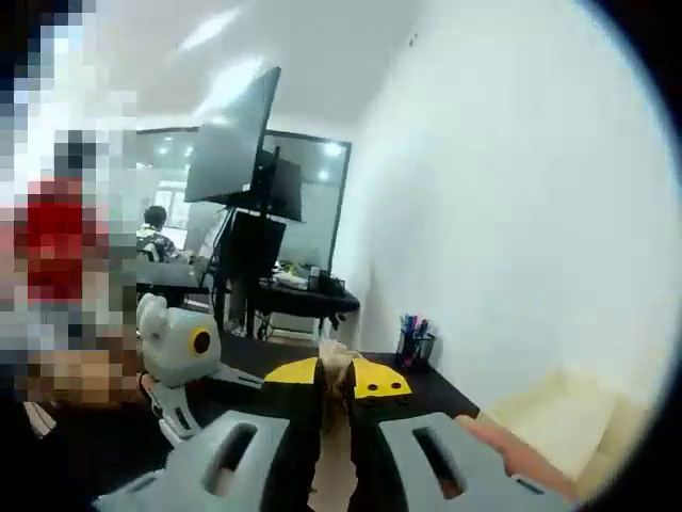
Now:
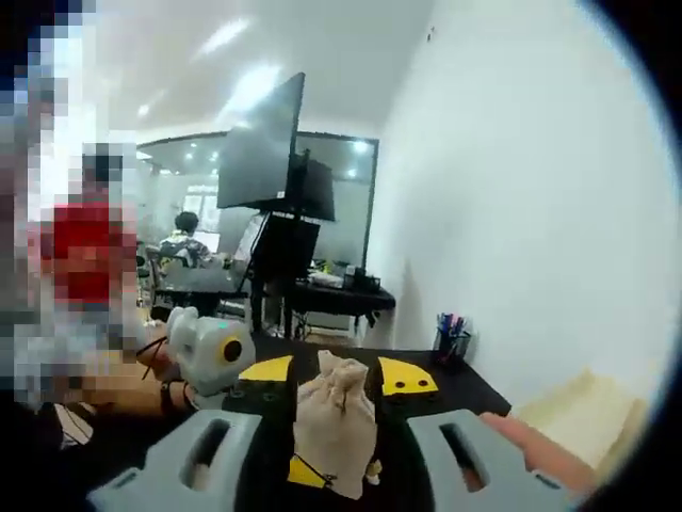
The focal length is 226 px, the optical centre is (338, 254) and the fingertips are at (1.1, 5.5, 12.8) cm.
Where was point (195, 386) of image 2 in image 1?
[157, 376]
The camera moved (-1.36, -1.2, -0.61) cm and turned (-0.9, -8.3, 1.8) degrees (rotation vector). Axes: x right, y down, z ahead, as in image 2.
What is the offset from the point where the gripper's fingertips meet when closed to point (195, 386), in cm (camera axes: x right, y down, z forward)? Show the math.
Same point in image 1: (157, 376)
Lens distortion: too large to triangulate
Depth ≈ 14.7 cm
Right of the camera ≈ -12.9 cm
Down from the camera ≈ 11.9 cm
Offset = (right, down, depth) − fingertips = (-12.9, 11.9, 14.7) − (1.1, 5.5, 12.8) = (-14.0, 6.4, 1.9) cm
Between the fingers? no
